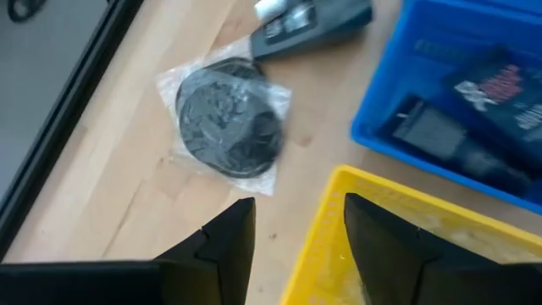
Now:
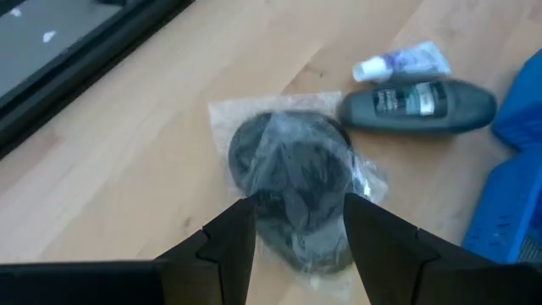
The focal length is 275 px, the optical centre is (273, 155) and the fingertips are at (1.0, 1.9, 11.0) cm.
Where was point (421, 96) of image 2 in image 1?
[297, 13]
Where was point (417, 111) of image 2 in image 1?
[296, 26]
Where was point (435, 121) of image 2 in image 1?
[312, 31]
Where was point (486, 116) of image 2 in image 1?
[361, 9]
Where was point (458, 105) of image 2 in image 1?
[328, 9]
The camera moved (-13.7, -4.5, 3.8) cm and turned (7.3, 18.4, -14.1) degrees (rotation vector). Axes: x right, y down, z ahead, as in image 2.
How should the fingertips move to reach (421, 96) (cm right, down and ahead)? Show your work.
Same point in image 1: (297, 13)
Lens distortion: small
With the camera's turn undone = (297, 13) rotated by (-7.3, -18.4, 14.1) degrees = (238, 53)
Disparity in x = 238 - 421 = -183 px
Pixels from centre = 238 - 273 = -35 px
Depth = (focal length * move right - pixels from centre * move ahead) / disparity = (275 * (-13.7) - (-35) * 3.8) / (-183) = (-3767.5 - (-133)) / (-183) = -3634.5 / (-183) = 19.9 cm
Right of the camera = (x - centre x) * depth / focal length = (421 - 273) * 19.9 / 275 = 10.7 cm
Down from the camera = (y - centre y) * depth / focal length = (96 - 155) * 19.9 / 275 = -4.3 cm
From the fingertips = (right, down, depth) - fingertips = (10.7, -4.3, 19.9) - (1.0, 1.9, 11.0) = (9.7, -6.2, 8.9) cm
If I closed now, would that point be between the fingertips? no
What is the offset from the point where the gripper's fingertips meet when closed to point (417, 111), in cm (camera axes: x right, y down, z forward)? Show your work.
Same point in image 1: (296, 26)
Lens distortion: small
With the camera's turn undone = (296, 26) rotated by (-7.3, -18.4, 14.1) degrees = (234, 64)
Disparity in x = 234 - 417 = -183 px
Pixels from centre = 234 - 273 = -39 px
Depth = (focal length * move right - pixels from centre * move ahead) / disparity = (275 * (-13.7) - (-39) * 3.8) / (-183) = (-3767.5 - (-148.2)) / (-183) = -3619.3 / (-183) = 19.8 cm
Right of the camera = (x - centre x) * depth / focal length = (417 - 273) * 19.8 / 275 = 10.4 cm
Down from the camera = (y - centre y) * depth / focal length = (111 - 155) * 19.8 / 275 = -3.2 cm
From the fingertips = (right, down, depth) - fingertips = (10.4, -3.2, 19.8) - (1.0, 1.9, 11.0) = (9.4, -5.1, 8.8) cm
If I closed now, would that point be between the fingertips? no
